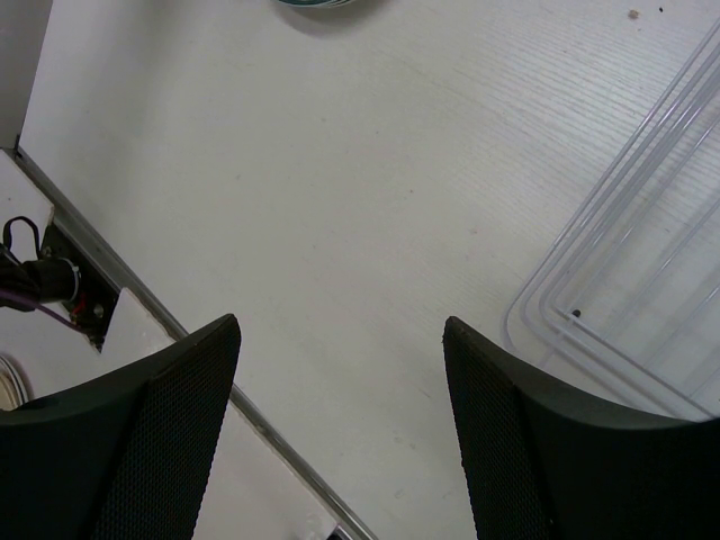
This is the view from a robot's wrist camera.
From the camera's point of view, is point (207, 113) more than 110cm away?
nope
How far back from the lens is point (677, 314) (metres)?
Along the camera's viewing axis, point (677, 314) is 0.298m out.
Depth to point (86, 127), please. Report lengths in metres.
Measured from the camera, point (86, 127) is 0.619m away.
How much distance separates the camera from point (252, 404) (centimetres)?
Point (252, 404) appears at a camera distance of 50.1cm.
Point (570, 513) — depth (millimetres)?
The camera is separated from point (570, 513) by 64mm.
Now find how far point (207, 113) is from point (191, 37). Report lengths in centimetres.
The 3D distance between point (191, 37) and point (207, 113) comes to 9.0cm.
